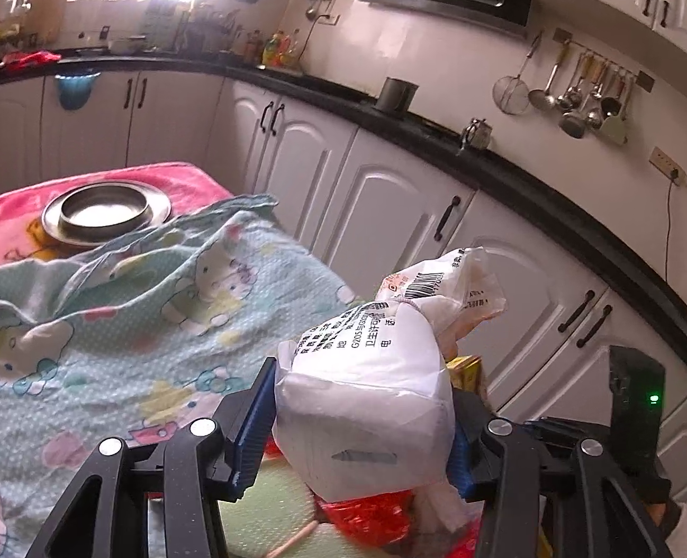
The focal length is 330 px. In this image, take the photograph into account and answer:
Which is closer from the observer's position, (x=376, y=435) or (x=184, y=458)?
(x=184, y=458)

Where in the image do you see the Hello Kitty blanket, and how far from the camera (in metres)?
(110, 321), 0.228 metres

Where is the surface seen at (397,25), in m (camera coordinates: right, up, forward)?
(0.255, 1.227, 1.204)

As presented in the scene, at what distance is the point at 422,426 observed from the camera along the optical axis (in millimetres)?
83

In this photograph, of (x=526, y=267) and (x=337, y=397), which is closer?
(x=337, y=397)

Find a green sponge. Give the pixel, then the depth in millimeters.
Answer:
[306,544], 141 millimeters

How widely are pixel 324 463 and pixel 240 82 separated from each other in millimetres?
1471

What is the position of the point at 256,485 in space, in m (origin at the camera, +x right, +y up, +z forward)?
(-0.053, -0.126, 0.165)

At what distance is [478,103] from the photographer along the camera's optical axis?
43.75 inches

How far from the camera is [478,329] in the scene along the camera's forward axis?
0.789 meters

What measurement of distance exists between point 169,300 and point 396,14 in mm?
1649

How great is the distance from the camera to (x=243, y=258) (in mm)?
387

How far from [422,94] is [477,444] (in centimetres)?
149.0

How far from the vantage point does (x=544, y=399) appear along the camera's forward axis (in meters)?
0.692

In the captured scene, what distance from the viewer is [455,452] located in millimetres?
79

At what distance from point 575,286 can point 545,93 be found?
2.702 ft

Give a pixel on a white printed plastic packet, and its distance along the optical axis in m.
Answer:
[369,401], 0.089 m

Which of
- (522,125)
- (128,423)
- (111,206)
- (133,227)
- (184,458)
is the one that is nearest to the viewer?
(184,458)

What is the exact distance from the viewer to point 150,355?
0.782ft

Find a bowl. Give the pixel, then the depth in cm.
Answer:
[107, 210], 36.2 cm

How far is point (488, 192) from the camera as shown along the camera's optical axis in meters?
0.685
